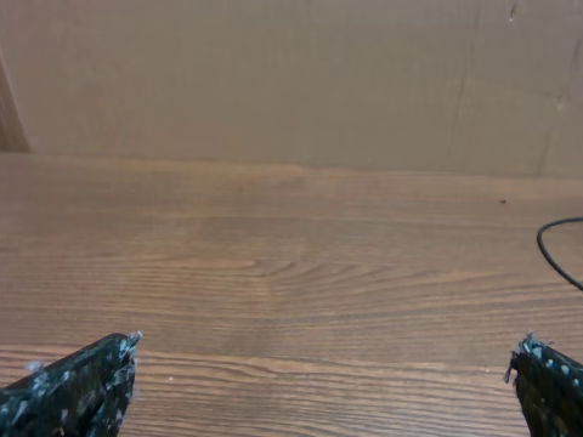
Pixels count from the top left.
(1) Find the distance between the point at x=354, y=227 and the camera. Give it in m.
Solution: It's roughly 0.465 meters from the lens.
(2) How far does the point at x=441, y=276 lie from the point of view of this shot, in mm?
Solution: Around 383 millimeters.
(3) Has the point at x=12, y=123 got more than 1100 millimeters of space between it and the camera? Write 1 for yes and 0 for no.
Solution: 0
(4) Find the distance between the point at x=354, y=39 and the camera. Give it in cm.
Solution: Its depth is about 53.3 centimeters.
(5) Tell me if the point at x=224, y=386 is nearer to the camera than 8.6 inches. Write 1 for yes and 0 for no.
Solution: 0
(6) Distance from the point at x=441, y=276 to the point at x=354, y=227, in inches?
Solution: About 4.8 inches.
